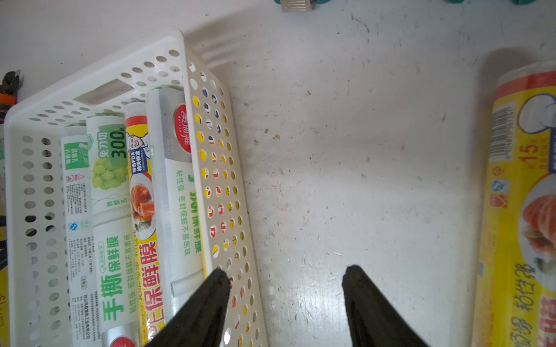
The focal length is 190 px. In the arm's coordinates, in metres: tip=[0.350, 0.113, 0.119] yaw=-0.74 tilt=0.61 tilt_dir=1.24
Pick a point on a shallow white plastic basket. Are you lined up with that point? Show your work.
Shallow white plastic basket: at (157, 62)
Going straight down, the gripper lands at: (310, 234)
Offset right in the image: about -0.130 m
Offset up in the image: about 0.150 m
Image right, in the arm's axes = (cos(yaw), sin(yaw)) = (cos(-0.74), sin(-0.74)) = (0.738, -0.674)
Image up, in the arm's axes = (-sin(yaw), cos(yaw)) = (0.674, 0.738)
Move = offset right * image right + offset up * image up = -0.130 * (0.738, -0.674) + 0.150 * (0.674, 0.738) = (0.005, 0.198) m
New position = tip + move = (0.350, 0.113) + (0.005, 0.198) = (0.355, 0.311) m
Distance to move = sqrt(0.005^2 + 0.198^2) = 0.198 m
Lined up (within 0.02 m)? 0.198 >= 0.02, so no
